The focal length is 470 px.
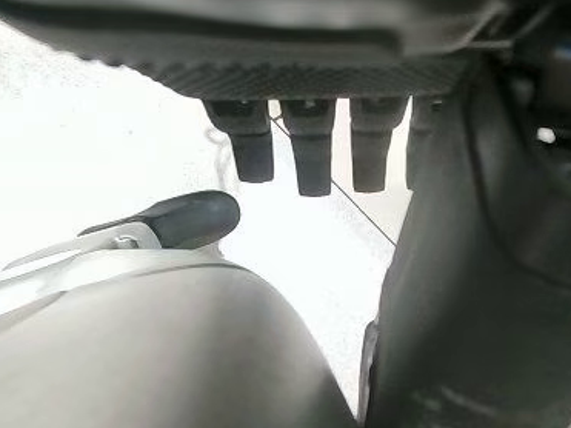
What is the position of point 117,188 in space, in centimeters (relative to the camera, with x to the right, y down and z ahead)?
(-22.4, -3.3, 68.6)

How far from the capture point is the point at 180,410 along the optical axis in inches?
2.61

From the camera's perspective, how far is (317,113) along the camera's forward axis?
129 mm

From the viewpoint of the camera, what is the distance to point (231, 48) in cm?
7.1

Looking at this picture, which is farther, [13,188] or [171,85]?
[13,188]

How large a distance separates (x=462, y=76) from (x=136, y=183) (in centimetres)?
66.5

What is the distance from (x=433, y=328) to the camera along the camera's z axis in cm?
6.2

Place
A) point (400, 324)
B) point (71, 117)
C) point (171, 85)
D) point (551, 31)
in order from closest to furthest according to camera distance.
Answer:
1. point (551, 31)
2. point (400, 324)
3. point (171, 85)
4. point (71, 117)

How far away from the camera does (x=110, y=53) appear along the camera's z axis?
0.077 metres

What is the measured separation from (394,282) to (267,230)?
638 mm

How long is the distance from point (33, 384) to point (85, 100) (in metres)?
0.635

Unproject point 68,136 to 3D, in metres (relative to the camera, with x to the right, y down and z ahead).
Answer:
(-0.277, -0.100, 0.670)

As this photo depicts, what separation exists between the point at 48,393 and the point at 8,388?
0.043ft

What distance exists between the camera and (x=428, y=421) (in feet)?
0.229

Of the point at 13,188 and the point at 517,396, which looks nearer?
the point at 517,396

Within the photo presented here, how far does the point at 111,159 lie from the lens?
0.678 m

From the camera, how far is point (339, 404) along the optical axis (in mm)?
92

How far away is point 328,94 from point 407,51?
0.028 meters

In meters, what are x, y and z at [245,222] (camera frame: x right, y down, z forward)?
(-0.057, 0.014, 0.702)

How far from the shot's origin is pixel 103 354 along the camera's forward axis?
0.285ft

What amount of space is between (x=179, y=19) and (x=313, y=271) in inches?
26.62

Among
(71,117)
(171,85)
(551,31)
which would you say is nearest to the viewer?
(551,31)

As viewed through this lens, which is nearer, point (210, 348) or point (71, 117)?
point (210, 348)
